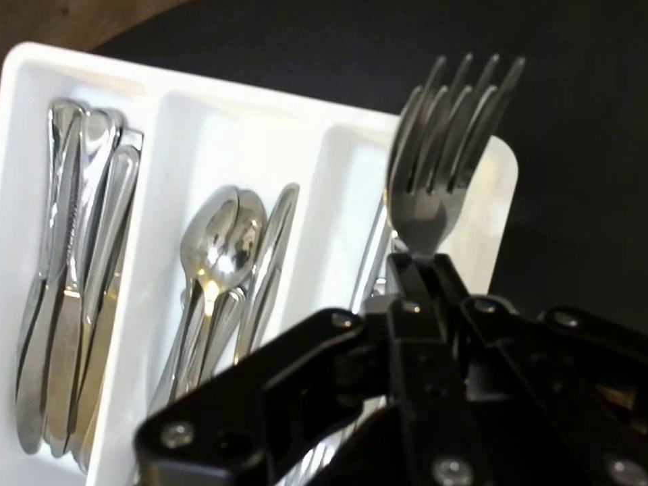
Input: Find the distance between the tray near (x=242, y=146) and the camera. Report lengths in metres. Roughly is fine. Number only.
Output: 0.30
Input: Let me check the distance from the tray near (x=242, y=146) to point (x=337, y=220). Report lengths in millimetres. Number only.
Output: 74
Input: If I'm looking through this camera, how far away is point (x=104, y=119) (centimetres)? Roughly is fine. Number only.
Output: 32
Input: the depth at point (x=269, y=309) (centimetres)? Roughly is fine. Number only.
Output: 30
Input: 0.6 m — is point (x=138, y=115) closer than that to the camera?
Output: Yes
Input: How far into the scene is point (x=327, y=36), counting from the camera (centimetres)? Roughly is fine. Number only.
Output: 29
